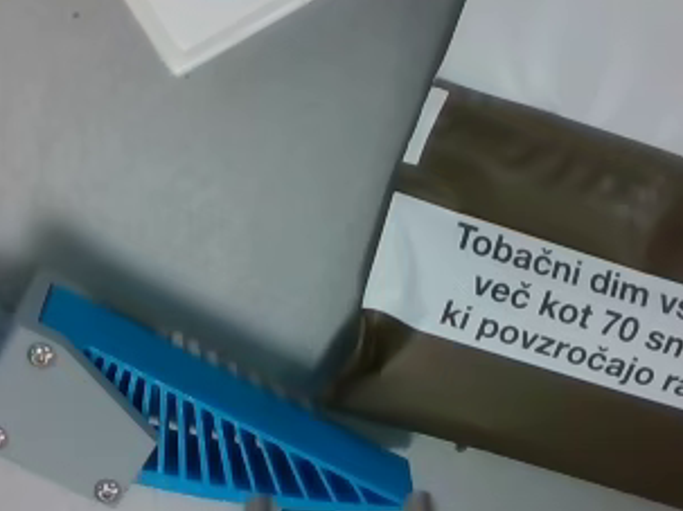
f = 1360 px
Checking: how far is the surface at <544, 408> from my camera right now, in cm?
Maybe 40.9 cm.
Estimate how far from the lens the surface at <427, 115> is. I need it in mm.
It's 376 mm away.
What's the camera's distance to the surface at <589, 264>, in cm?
Roughly 39.6 cm from the viewpoint.
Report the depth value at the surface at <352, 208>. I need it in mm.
It's roughly 395 mm from the lens.
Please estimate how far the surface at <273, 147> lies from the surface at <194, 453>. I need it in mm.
About 94 mm apart.
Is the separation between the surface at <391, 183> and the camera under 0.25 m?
no
